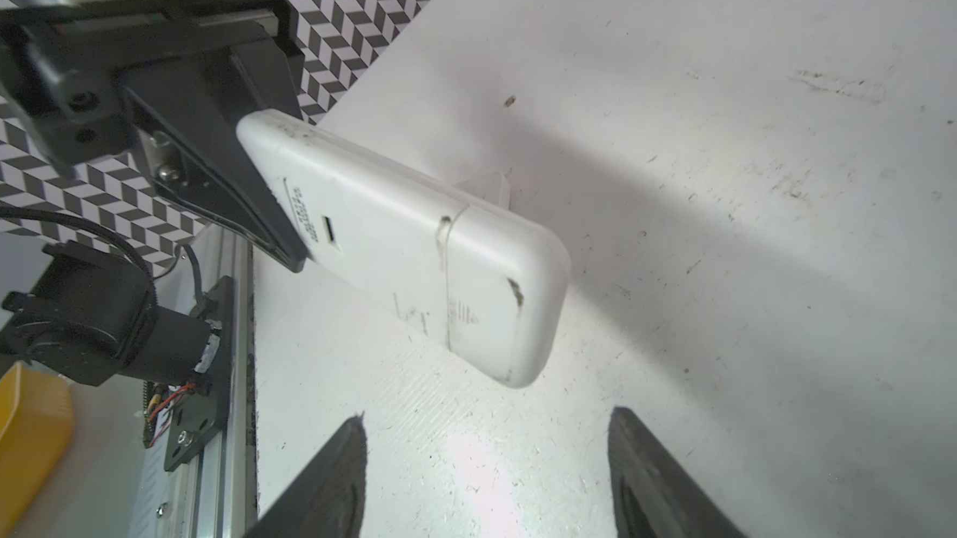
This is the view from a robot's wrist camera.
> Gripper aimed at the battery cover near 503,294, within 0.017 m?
No.
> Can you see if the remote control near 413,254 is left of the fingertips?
Yes.
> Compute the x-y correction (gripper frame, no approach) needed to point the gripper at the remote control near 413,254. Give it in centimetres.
left 2; up 3
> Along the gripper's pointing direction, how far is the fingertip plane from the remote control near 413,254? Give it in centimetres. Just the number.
3
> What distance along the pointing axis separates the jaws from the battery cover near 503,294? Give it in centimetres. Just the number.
1
